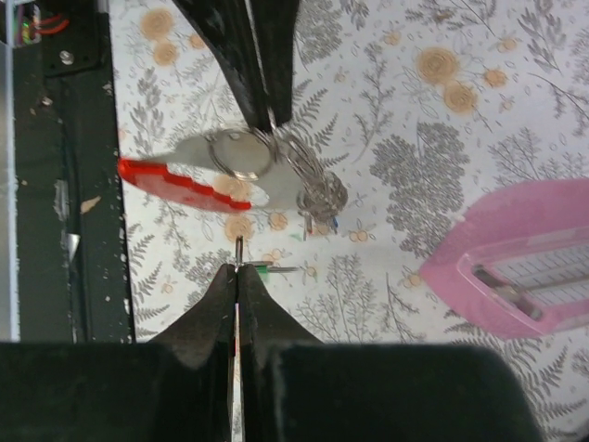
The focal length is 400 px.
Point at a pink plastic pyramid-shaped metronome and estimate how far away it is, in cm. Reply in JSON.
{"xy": [527, 267], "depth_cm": 25.2}
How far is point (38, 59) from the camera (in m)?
0.466
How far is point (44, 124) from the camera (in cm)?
44.8
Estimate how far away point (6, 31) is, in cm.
48.2
